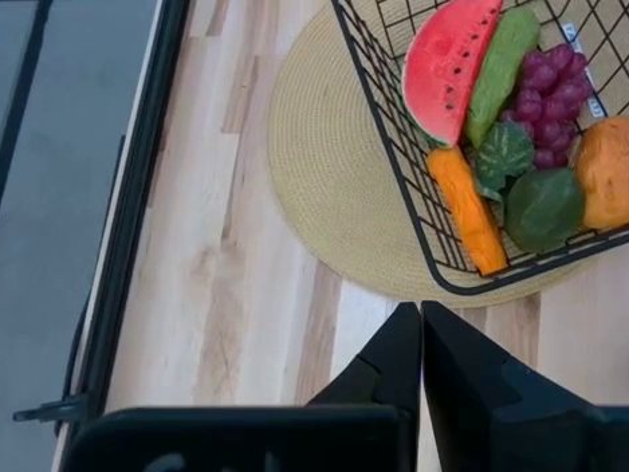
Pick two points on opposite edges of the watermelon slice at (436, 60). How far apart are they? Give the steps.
Physical span ≈ 6.5 cm
Opposite edges: (407, 51), (476, 73)
Span in the image = √((476 - 407)² + (73 - 51)²) = 72 px
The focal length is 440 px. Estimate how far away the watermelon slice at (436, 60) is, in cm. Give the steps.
Distance from the camera = focal length × physical span / span in the image = 440 × 6.5 / 72 = 39.7 cm
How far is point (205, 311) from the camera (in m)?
0.425
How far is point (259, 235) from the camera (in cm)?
42.9
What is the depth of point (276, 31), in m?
0.469
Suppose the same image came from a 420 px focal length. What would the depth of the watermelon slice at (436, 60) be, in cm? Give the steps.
Distance from the camera = focal length × physical span / span in the image = 420 × 6.5 / 72 = 37.9 cm
